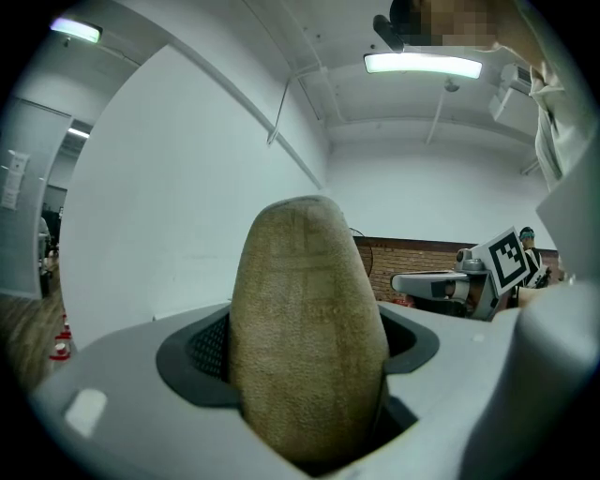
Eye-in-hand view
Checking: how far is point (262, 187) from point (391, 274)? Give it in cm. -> Around 193.6 cm.
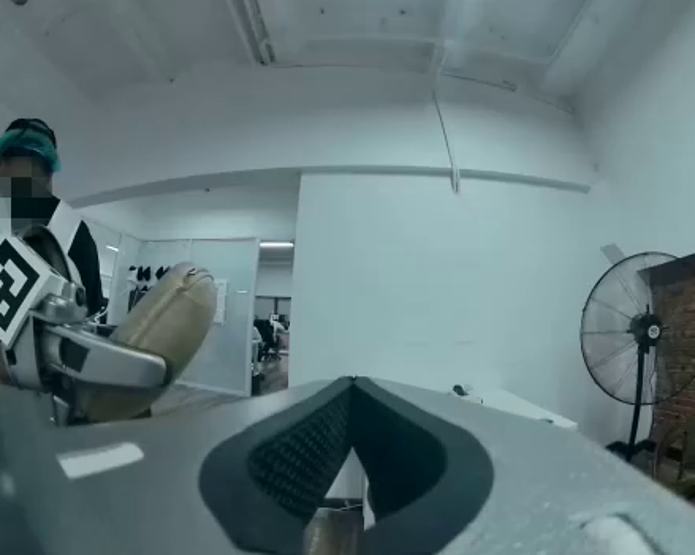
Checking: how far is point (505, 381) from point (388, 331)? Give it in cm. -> Around 75.0 cm.
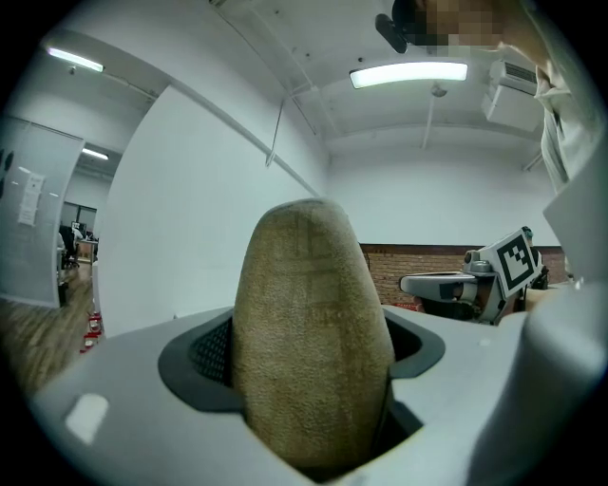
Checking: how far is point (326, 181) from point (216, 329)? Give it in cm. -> Around 247.0 cm.
